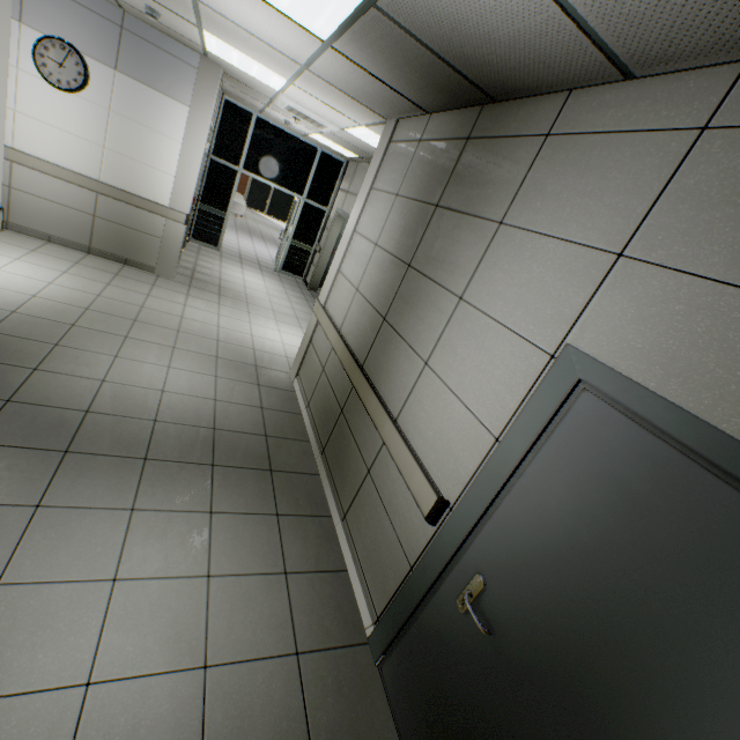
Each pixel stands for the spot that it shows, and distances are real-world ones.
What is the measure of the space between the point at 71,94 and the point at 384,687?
752 cm

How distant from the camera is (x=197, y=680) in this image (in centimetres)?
185

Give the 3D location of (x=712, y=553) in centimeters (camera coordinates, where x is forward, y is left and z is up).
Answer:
(108, -100, -54)

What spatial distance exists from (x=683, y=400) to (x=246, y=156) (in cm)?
993

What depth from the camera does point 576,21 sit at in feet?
4.84

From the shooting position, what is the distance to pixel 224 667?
195 centimetres

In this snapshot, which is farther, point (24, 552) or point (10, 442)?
point (10, 442)

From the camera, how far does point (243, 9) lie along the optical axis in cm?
291

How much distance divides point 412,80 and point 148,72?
15.2 ft

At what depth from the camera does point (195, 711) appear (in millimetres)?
1751

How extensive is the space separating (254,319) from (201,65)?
3677mm

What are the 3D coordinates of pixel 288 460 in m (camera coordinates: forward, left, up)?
(3.58, 0.79, -0.88)

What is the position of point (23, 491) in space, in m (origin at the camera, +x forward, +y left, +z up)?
(2.30, 2.15, -0.76)

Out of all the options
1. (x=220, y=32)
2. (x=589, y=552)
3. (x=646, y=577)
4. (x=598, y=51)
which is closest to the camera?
(x=646, y=577)

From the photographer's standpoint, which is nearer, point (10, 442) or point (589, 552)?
point (589, 552)

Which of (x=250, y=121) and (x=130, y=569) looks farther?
(x=250, y=121)

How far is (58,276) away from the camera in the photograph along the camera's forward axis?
4.86 metres

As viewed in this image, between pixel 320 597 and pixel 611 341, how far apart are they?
234cm

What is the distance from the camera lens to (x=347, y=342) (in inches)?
148

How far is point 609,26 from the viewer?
1401mm

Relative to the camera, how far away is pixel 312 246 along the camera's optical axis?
33.6 feet

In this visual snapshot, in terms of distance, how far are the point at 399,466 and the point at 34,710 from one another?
6.55 feet

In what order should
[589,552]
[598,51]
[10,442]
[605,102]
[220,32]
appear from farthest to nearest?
[220,32], [10,442], [605,102], [598,51], [589,552]
